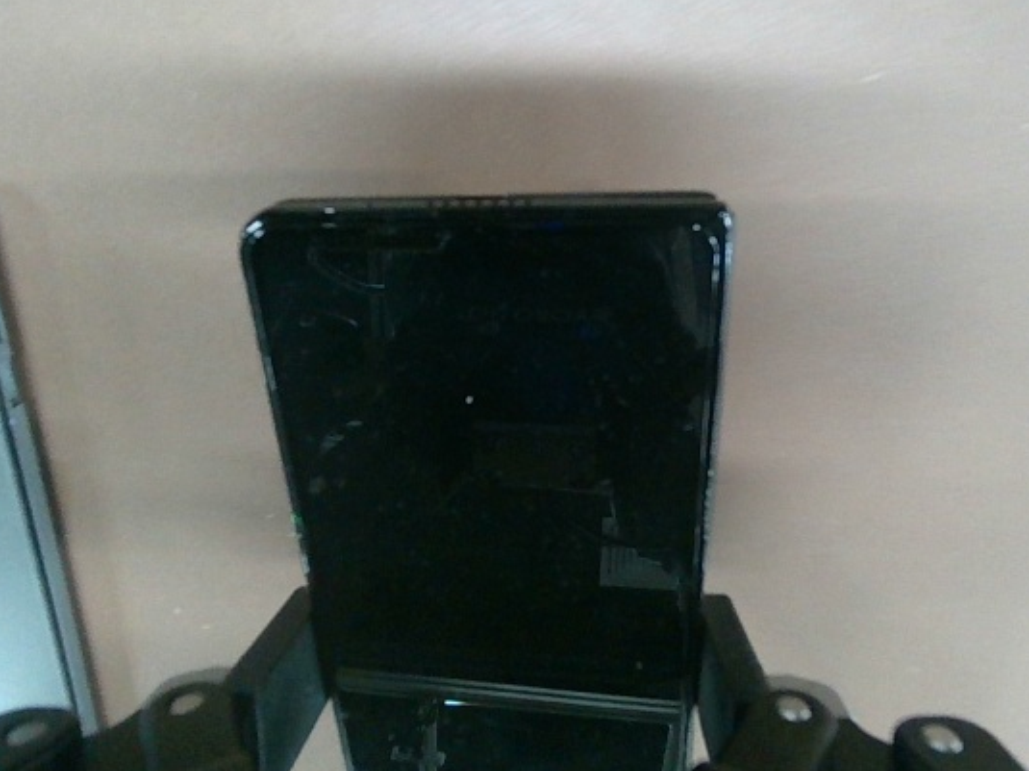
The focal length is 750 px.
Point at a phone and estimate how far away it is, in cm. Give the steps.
Location: (493, 366)
Edge pixels: (293, 499), (708, 499)
Apparent size = 708 - 293 = 415 px
True size: about 7.0 cm
Depth = focal length * true size / apparent size = 750 * 7.0 / 415 = 12.7 cm
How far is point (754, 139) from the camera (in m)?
0.156
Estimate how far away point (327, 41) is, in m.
0.151
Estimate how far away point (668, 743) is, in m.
0.143
